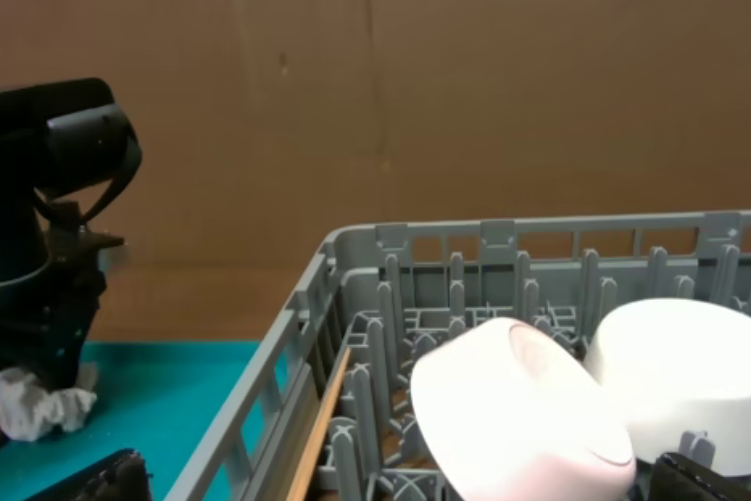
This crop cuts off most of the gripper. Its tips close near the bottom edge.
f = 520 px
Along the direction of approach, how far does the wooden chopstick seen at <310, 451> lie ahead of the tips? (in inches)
7.1 in

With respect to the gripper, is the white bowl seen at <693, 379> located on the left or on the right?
Right

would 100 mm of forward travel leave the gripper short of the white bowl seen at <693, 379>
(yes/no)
Yes

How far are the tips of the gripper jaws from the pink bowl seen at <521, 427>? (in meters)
0.127 m

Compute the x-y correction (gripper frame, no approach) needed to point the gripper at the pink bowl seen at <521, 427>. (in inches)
Right by 1.9 in, then down by 2.6 in

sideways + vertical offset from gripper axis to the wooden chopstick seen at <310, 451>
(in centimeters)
Left by 5.5 cm, then down by 15.6 cm

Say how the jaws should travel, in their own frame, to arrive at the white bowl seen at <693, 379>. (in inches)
Right by 5.6 in, then down by 2.9 in, then forward by 5.5 in

